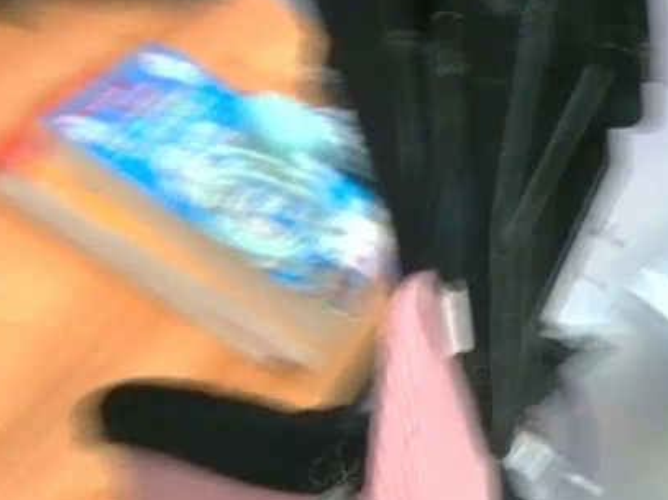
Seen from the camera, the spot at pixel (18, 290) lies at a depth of 663 mm.
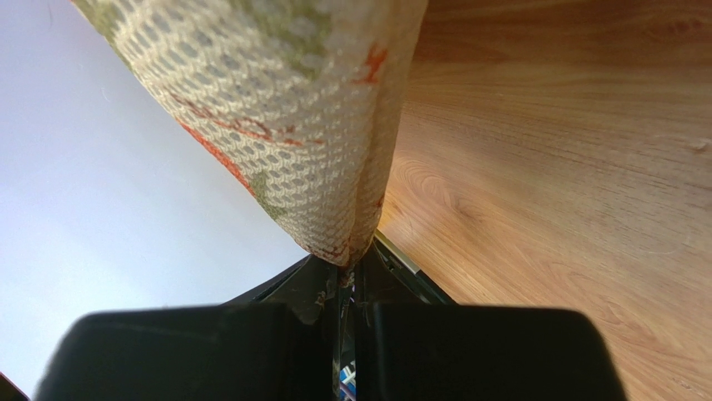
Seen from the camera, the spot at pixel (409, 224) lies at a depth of 311 mm.
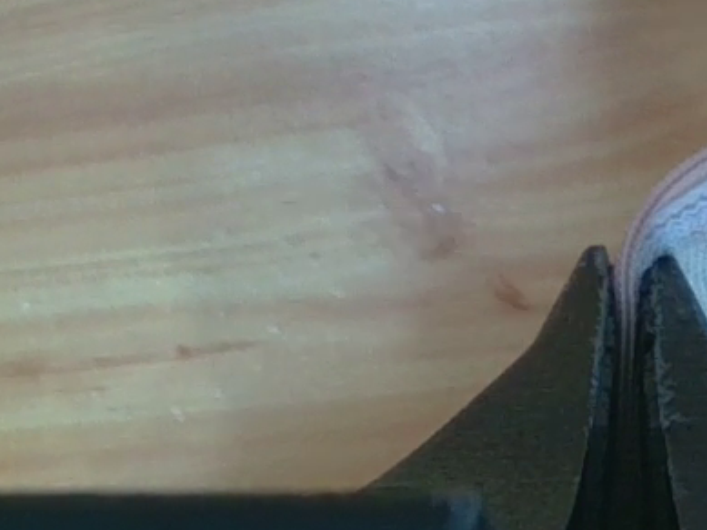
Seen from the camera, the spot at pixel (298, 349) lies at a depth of 285 mm.
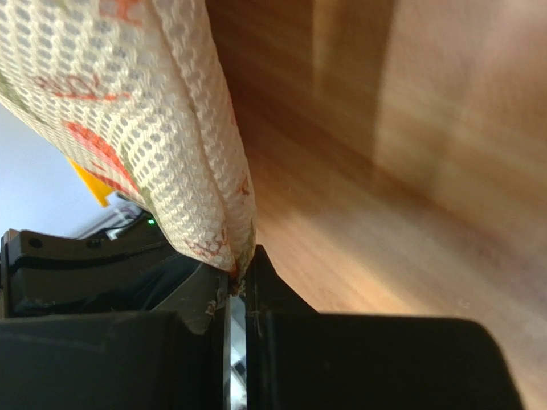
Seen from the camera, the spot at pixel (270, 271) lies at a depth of 106 mm.
